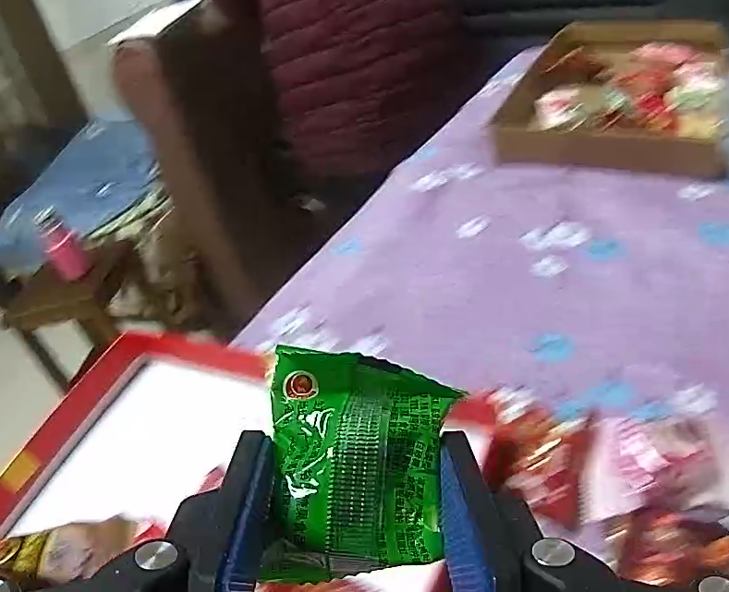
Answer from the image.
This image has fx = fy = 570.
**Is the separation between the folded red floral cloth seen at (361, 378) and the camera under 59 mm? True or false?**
This image doesn't seem to have a folded red floral cloth in it.

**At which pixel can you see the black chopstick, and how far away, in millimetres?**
I'd need a view that shows the black chopstick, and this one doesn't.

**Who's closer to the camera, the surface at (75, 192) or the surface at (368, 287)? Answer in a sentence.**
The surface at (368, 287) is in front.

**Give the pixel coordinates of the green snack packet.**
(357, 467)

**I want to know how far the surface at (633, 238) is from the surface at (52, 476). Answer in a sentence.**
They're about 412 mm apart.

